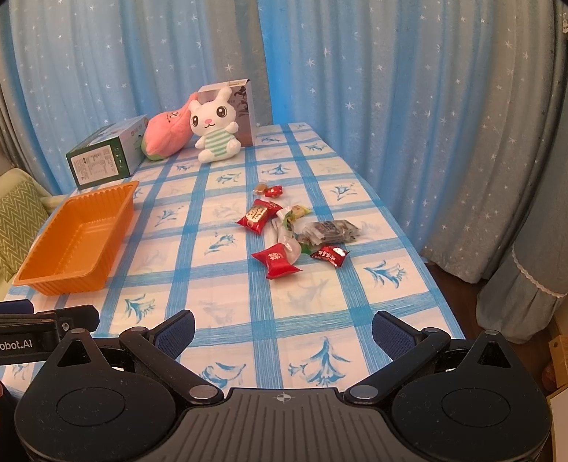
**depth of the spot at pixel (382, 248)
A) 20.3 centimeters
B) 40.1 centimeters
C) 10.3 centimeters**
B

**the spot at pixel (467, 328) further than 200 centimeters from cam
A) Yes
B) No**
B

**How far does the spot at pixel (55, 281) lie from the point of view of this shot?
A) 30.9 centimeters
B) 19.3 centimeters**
A

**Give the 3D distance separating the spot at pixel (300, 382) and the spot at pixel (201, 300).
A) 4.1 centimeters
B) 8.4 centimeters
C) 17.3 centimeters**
C

